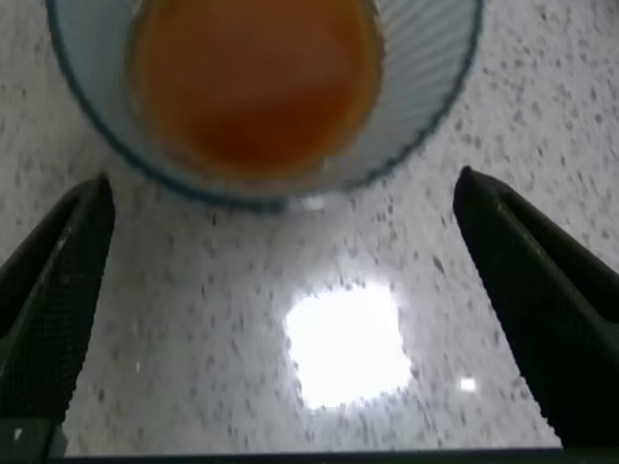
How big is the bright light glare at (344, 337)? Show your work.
Real size ≈ 5.1 cm
Edges: (334, 290), (359, 401)
Size in the image = sqrt((359 - 334)^2 + (401 - 290)^2) = 114 px
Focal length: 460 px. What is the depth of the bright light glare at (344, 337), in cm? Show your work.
Distance from the camera = focal length * real size / size in the image = 460 * 5.1 / 114 = 20.6 cm
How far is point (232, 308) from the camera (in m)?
0.199
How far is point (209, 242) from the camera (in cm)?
19.7
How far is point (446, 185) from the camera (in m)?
0.200
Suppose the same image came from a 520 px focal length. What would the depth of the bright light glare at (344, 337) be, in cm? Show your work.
Distance from the camera = focal length * real size / size in the image = 520 * 5.1 / 114 = 23.3 cm
